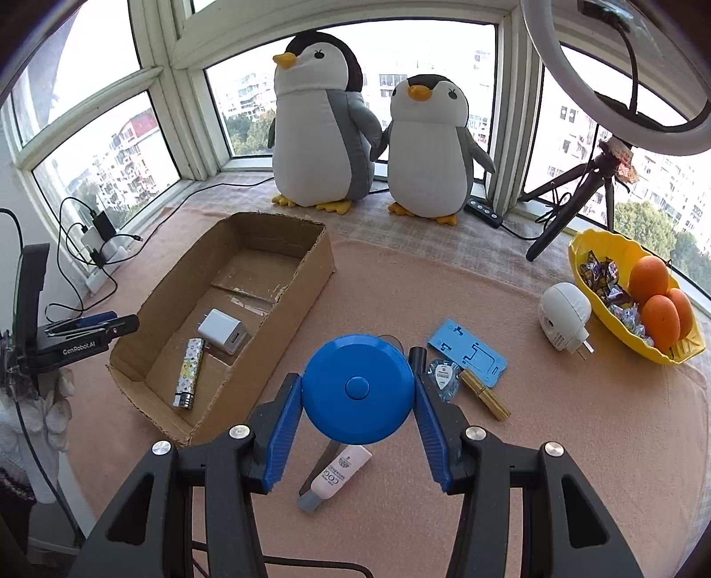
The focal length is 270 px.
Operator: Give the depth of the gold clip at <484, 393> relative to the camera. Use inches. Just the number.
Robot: 8.3
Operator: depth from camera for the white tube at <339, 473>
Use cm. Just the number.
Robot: 18.1
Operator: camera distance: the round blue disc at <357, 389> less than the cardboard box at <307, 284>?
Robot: yes
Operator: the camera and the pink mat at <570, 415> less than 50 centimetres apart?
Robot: yes
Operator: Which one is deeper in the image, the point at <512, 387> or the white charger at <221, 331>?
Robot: white charger at <221, 331>
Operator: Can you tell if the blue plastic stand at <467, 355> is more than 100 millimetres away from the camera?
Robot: yes
